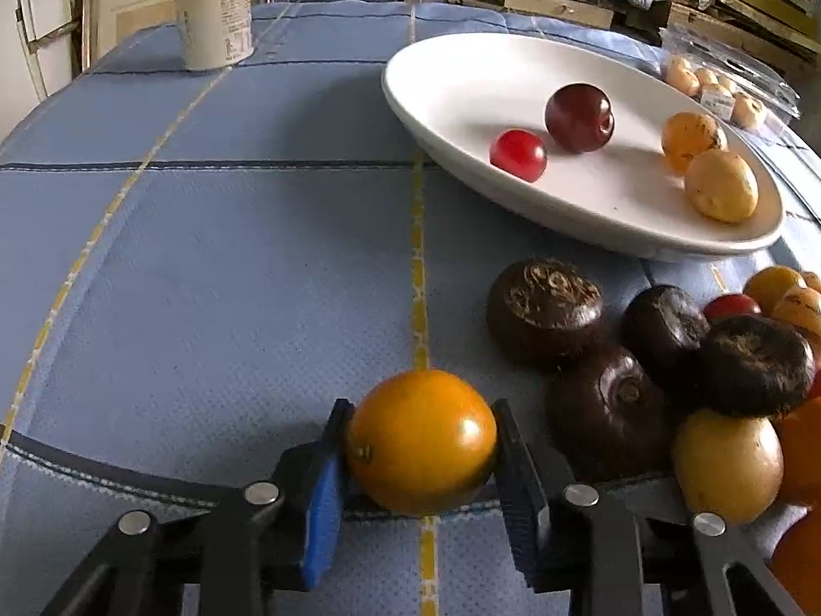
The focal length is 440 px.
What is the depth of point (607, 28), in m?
1.083
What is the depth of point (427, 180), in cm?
21.1
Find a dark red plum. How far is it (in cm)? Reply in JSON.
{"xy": [579, 118], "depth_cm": 21.1}
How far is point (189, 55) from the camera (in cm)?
28.4
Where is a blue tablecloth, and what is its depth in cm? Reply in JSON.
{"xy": [173, 315], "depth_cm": 14.6}
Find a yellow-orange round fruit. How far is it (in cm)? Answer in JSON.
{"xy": [422, 441], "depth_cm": 9.3}
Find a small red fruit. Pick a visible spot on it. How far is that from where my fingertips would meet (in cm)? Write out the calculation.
Where the fingertips would meet: at (422, 415), depth ≈ 13.1 cm
Small red fruit: at (518, 155), depth ≈ 18.4 cm
Ahead = object depth − fingertip depth = 18.4 − 13.1 = 5.3 cm
Right of the fingertips ≈ 4.2 cm
Down from the fingertips ≈ -10.0 cm
Straight-line distance = √(ahead² + right² + down²) = √(5.3² + 4.2² + (-10.0)²) = 12.1 cm
